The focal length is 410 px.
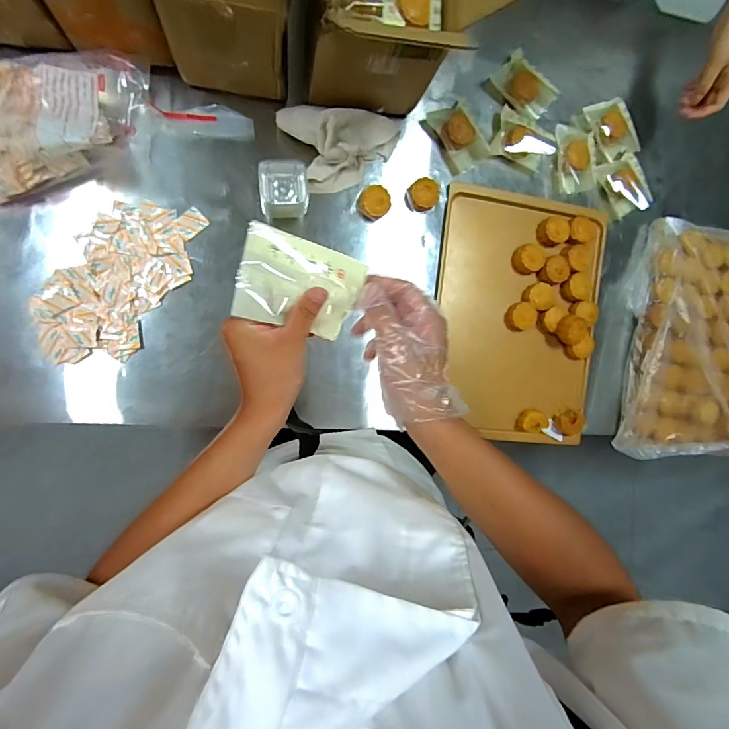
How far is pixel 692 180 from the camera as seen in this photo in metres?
0.79

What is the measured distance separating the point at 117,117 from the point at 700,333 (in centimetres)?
106.9

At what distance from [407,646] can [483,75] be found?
2.696 ft

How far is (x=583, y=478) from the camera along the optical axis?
1615 mm

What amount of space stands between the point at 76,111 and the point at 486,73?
0.63 metres

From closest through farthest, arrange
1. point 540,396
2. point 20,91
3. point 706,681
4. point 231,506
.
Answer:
1. point 706,681
2. point 231,506
3. point 20,91
4. point 540,396

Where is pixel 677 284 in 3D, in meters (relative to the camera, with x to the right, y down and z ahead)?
(0.564, -0.145, 0.742)

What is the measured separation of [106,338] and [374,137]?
0.51 meters

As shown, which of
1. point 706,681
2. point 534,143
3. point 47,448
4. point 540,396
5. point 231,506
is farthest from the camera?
point 47,448

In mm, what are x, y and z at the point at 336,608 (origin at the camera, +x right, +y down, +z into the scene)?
(-14, 120, 202)

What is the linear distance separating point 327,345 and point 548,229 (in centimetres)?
43.3

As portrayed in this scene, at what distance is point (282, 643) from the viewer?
0.580 feet

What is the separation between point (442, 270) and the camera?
714mm

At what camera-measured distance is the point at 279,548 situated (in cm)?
31.7

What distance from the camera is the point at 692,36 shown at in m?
0.85

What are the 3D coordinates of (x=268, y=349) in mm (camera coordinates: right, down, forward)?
(-82, -13, 353)

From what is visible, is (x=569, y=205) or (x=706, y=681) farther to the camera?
(x=569, y=205)

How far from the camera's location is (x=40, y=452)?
1.32 meters

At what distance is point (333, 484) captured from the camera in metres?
0.39

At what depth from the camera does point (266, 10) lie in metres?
0.47

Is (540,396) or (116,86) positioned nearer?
(116,86)

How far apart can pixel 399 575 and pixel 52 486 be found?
1.50 m

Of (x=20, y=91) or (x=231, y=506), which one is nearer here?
(x=231, y=506)
